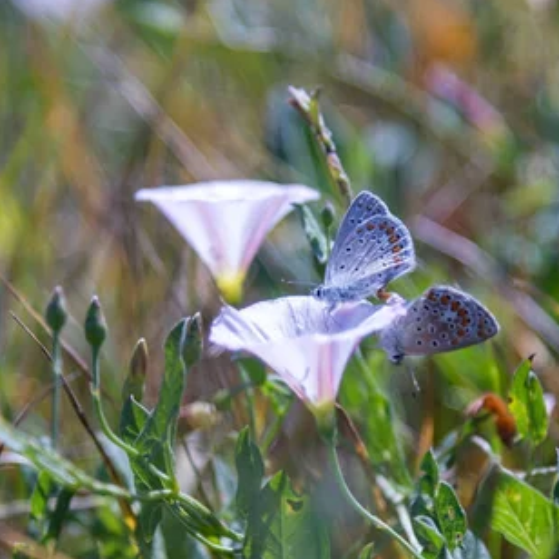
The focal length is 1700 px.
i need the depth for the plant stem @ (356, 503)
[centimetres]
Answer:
21.5
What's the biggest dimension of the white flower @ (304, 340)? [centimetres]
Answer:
2.5
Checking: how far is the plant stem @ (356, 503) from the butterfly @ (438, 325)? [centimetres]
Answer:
2.8
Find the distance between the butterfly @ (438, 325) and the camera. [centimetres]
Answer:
22.8
